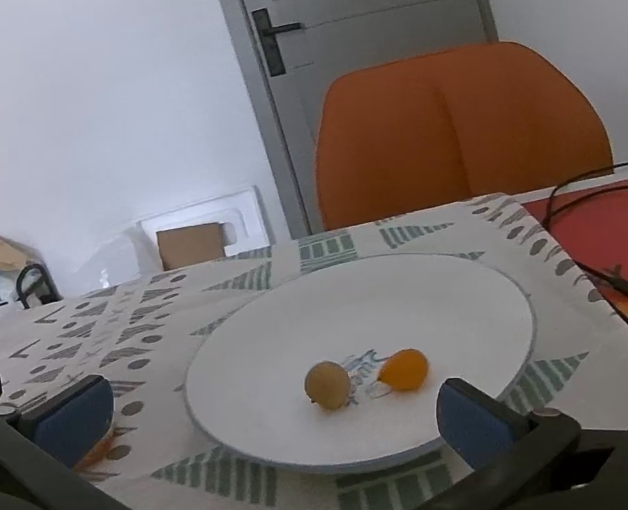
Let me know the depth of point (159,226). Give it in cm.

178.6

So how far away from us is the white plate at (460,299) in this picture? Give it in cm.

31.7

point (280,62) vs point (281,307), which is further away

point (280,62)

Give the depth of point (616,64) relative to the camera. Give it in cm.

93.4

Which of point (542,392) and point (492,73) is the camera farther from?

point (492,73)

